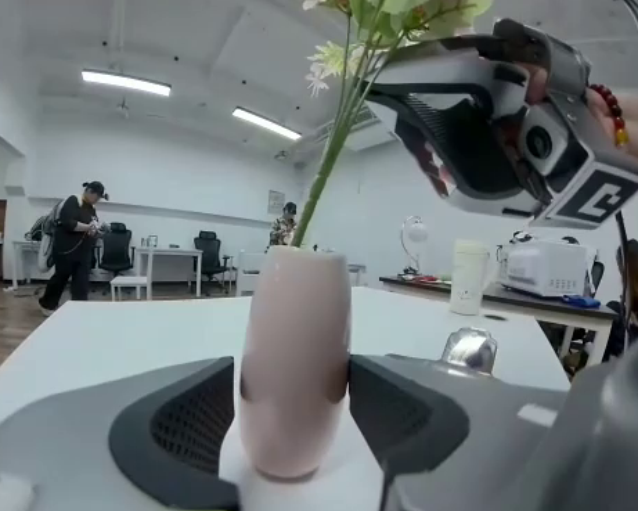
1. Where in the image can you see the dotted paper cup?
not found
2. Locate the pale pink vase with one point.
<294, 362>
